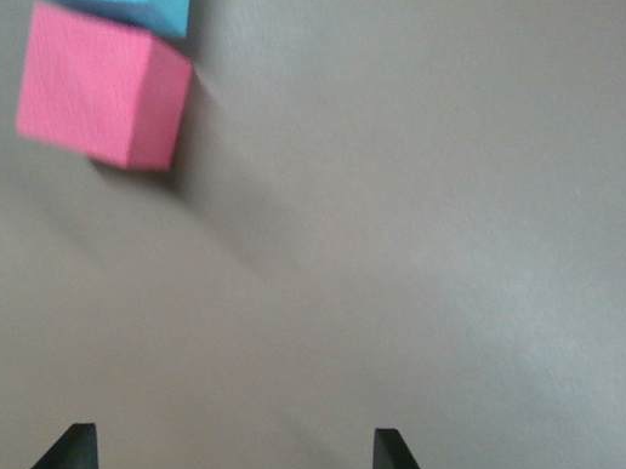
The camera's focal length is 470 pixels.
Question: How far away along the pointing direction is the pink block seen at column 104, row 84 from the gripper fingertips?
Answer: Around 6.7 centimeters.

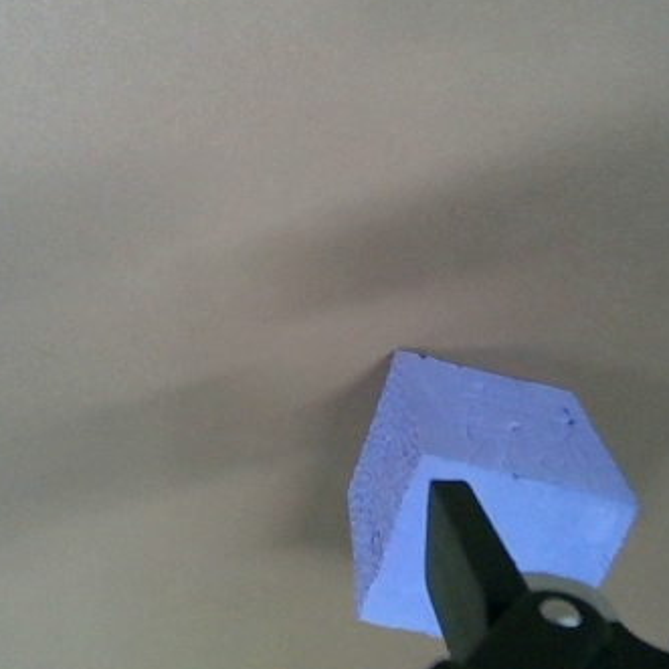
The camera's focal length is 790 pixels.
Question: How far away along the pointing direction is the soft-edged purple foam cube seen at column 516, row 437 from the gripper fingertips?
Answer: Around 6.2 centimeters.

